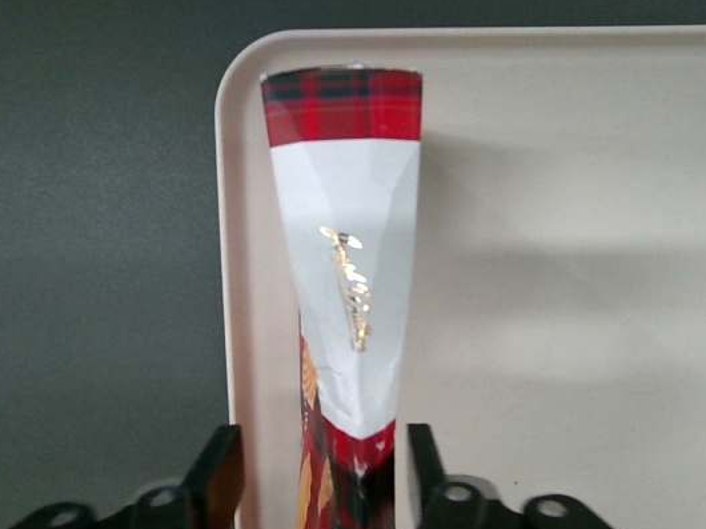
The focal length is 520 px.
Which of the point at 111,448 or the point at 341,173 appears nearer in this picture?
the point at 341,173

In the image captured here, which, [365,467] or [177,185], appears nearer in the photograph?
[365,467]

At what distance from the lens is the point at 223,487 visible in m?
0.132

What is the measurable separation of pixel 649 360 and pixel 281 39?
22.1cm

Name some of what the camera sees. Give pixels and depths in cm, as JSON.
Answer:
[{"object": "red cookie box", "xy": [341, 259], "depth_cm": 12.8}, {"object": "cream-pink tray", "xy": [592, 287], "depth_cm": 23.5}]

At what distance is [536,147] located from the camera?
229 millimetres

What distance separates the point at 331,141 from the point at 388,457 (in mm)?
82

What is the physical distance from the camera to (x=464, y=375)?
0.789 feet

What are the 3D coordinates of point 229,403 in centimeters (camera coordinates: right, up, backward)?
(-5.7, -6.5, -24.0)

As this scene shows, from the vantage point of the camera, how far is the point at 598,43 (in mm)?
224

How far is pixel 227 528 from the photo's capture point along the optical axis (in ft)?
0.449

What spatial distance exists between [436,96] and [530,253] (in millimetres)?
82

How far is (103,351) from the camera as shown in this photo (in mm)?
246

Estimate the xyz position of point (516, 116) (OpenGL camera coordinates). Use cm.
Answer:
(7.2, 6.5, -22.8)

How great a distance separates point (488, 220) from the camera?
23.3 centimetres

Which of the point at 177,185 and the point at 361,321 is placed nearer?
the point at 361,321

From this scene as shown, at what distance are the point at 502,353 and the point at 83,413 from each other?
20.4 centimetres

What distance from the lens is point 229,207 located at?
9.15 inches
